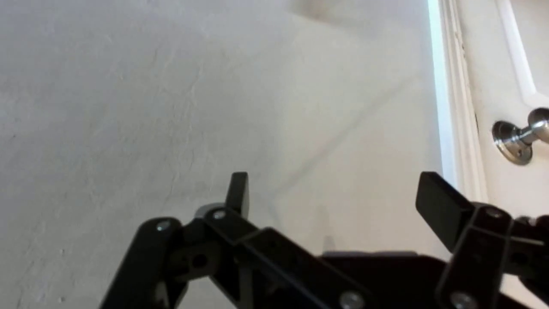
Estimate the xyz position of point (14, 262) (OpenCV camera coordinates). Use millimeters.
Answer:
(-166, 68, 199)

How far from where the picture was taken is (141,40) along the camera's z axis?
295 millimetres

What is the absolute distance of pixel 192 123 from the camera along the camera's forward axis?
0.28 meters

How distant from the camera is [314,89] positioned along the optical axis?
346 mm

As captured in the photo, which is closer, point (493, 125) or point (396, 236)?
point (396, 236)

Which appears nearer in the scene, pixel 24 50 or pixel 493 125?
pixel 24 50

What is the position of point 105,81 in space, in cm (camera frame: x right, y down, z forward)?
(-14.5, -6.3, 26.8)

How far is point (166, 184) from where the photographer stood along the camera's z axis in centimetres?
25.1

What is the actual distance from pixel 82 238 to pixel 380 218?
0.25 meters

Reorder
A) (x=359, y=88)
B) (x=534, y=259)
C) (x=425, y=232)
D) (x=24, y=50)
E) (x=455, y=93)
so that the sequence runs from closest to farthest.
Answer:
(x=534, y=259), (x=24, y=50), (x=425, y=232), (x=359, y=88), (x=455, y=93)

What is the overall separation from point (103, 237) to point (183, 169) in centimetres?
7.5

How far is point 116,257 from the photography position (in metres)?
0.22

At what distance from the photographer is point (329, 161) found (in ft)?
1.02

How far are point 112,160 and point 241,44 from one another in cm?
17.5

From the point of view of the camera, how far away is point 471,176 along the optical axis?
39.0 cm

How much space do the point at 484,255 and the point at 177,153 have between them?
0.23 m

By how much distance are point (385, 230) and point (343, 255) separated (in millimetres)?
222

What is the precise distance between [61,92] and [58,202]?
91 mm

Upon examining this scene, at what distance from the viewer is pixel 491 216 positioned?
11.5cm

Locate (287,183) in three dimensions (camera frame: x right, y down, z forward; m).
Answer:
(0.010, 0.026, 0.286)

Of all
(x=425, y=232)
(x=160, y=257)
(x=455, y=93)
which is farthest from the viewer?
(x=455, y=93)

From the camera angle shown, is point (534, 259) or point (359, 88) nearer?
point (534, 259)

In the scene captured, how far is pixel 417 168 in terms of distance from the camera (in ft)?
1.16
